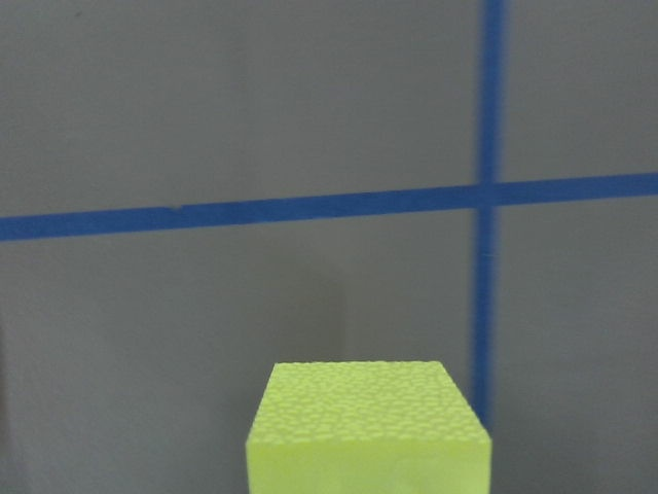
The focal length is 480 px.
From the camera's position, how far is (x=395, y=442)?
0.387ft

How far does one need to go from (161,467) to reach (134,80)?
0.638ft

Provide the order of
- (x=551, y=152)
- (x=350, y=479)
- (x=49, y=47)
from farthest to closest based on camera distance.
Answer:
(x=551, y=152) > (x=49, y=47) > (x=350, y=479)

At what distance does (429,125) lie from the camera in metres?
0.24

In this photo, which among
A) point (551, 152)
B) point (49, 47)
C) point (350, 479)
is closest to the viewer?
point (350, 479)

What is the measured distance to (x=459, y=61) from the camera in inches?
9.25

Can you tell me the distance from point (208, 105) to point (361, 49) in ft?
0.26

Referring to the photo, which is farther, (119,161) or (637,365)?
(637,365)

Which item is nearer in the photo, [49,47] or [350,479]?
[350,479]

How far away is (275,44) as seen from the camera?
22.8 centimetres

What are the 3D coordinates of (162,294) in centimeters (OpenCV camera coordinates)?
(-8.2, 2.3, 23.7)

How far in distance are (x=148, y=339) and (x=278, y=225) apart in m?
0.09

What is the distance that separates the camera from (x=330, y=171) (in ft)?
0.79

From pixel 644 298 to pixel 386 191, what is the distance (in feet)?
0.51

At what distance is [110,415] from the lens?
0.24 meters

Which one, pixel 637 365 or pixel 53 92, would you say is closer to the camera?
pixel 53 92

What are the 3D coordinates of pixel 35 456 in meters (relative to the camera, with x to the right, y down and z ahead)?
(-0.150, 0.106, 0.243)

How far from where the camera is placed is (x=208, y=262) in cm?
23.9

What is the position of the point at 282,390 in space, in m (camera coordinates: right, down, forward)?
(-0.014, 0.042, 0.141)

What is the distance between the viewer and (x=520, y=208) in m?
0.24

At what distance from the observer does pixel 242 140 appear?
0.23 m

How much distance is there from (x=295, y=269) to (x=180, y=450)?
11.1 cm

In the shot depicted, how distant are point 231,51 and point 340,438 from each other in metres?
0.18
